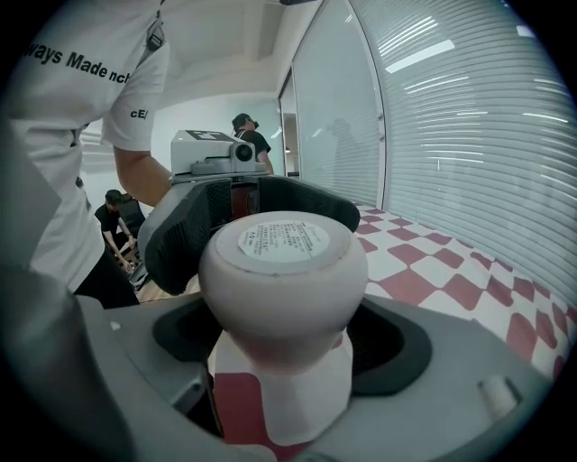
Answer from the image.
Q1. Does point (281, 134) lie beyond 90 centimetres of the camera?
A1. Yes

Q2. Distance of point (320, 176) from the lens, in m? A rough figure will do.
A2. 1.06 metres

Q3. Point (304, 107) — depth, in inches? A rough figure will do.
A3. 41 inches

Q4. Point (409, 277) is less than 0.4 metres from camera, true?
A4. Yes

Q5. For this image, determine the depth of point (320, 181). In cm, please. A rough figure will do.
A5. 107 centimetres

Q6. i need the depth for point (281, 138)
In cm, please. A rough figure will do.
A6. 207 centimetres

